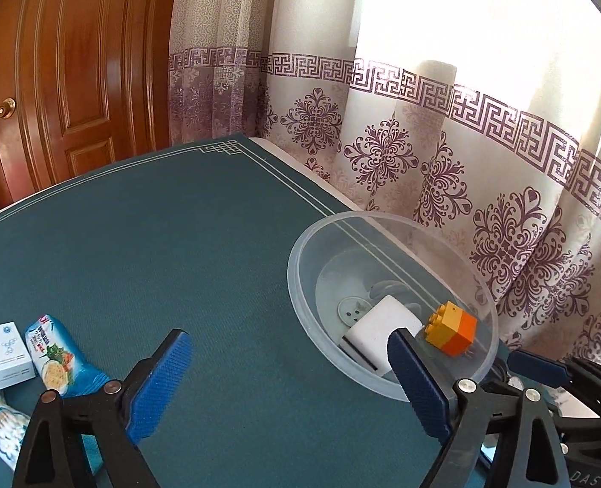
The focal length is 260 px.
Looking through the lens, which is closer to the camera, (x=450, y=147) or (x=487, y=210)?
(x=487, y=210)

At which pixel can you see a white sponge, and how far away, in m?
(379, 333), 0.187 m

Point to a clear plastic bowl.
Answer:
(307, 299)

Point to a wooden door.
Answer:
[67,87]

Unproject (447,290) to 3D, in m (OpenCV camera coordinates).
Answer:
(0.176, 0.053, 0.274)

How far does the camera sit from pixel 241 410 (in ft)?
0.51

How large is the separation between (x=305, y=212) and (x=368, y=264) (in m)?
0.11

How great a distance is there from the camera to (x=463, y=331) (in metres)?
0.19

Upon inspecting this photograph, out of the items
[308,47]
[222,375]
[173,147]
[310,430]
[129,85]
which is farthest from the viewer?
[129,85]

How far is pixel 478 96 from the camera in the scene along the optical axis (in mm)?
216

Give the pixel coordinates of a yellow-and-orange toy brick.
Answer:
(450, 331)

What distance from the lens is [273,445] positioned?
13.8 centimetres

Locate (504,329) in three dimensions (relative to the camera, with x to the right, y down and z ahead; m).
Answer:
(0.244, 0.097, 0.230)

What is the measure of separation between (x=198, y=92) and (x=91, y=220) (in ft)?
1.20

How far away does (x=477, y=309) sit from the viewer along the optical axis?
9.48 inches

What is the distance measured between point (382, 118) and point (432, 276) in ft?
0.74

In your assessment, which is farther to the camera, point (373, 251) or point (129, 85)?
point (129, 85)

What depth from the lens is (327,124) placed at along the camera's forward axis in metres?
0.51

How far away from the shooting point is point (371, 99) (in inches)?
12.26

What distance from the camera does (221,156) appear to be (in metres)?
0.45

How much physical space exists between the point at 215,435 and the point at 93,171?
1.614 ft
